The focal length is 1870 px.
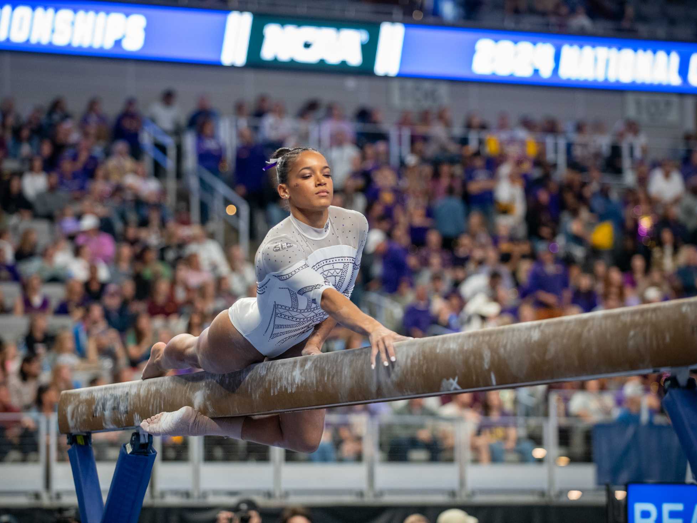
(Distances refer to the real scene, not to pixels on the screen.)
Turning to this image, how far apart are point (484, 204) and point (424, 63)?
7.22m

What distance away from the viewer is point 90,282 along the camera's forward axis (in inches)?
703

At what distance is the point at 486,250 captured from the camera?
2092 centimetres

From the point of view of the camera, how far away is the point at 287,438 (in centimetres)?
748

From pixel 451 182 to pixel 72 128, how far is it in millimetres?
4630

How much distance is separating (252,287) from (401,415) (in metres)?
3.45

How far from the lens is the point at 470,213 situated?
22980mm

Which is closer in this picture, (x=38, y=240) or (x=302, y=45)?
(x=302, y=45)

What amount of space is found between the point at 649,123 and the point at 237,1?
1643 centimetres

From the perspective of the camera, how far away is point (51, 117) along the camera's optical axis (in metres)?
22.5

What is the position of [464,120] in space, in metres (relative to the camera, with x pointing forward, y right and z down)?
(30.59, 1.89, -2.31)

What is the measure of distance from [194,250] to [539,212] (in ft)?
18.4

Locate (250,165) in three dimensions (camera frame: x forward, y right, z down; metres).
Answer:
(21.98, -1.16, -1.13)

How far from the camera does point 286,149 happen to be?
6674 mm

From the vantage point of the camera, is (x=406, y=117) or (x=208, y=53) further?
(x=406, y=117)

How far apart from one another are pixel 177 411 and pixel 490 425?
8.51 meters

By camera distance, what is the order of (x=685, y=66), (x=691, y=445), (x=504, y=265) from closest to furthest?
(x=691, y=445) < (x=685, y=66) < (x=504, y=265)

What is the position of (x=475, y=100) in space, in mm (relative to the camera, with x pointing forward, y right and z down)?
(31204, 2117, -2686)

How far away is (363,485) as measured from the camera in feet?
48.1

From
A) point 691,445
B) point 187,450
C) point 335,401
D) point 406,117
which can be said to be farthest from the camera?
point 406,117

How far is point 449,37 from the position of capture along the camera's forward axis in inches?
643

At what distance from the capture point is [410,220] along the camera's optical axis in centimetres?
2219
